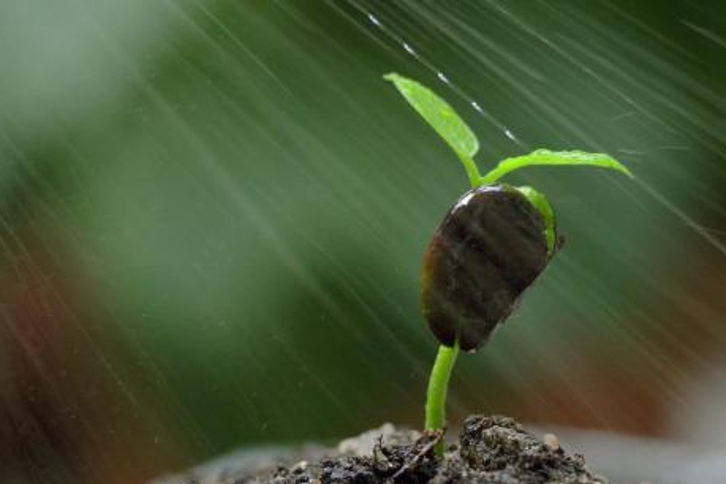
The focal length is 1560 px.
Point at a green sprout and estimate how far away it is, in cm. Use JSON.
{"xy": [483, 245], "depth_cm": 12.9}
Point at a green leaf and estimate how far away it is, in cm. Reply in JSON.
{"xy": [554, 160], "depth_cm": 12.8}
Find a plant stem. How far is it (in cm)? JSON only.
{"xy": [440, 391], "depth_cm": 14.0}
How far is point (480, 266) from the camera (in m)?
0.130
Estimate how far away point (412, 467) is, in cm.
13.2
